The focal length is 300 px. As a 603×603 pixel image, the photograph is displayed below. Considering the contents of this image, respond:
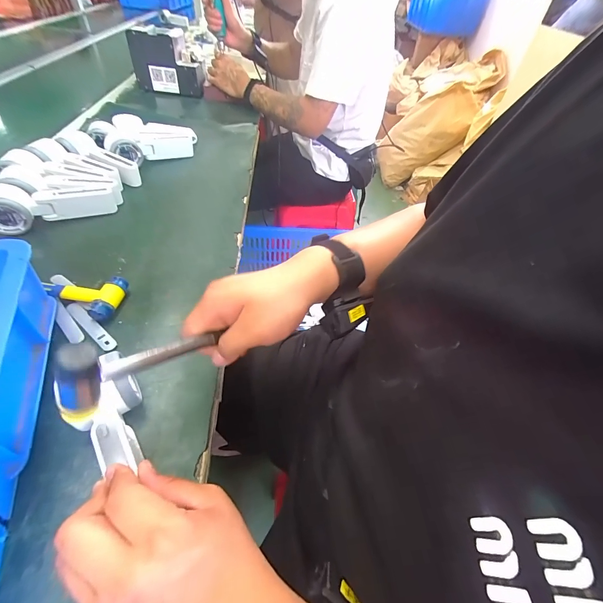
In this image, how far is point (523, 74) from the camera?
1.512m

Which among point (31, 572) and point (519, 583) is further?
point (31, 572)

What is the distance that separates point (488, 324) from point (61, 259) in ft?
1.686

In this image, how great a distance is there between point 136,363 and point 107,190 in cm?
39.7

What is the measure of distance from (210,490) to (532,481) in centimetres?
21.3

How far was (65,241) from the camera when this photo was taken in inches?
17.77

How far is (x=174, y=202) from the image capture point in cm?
59.8

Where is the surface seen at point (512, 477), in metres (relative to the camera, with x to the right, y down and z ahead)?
(0.102, 0.085, 0.147)

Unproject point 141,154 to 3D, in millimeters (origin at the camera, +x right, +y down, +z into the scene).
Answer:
(-320, -294, 607)

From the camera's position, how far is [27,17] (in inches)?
54.89

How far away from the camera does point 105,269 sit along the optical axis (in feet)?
1.408

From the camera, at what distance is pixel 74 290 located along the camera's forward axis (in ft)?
1.244

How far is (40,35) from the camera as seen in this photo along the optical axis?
4.460 feet

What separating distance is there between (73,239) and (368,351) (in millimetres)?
457

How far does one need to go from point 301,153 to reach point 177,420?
97.2cm

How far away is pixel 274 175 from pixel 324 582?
0.972 meters

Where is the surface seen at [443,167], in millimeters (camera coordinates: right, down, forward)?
(935, -884, 2008)

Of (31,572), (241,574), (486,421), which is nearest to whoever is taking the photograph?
(486,421)

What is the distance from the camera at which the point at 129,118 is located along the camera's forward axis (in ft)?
2.124

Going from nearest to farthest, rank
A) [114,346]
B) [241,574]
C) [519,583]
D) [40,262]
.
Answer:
1. [519,583]
2. [241,574]
3. [114,346]
4. [40,262]

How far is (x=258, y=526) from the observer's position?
81.5 cm

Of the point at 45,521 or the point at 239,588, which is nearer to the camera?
the point at 239,588

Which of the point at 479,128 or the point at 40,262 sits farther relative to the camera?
the point at 479,128
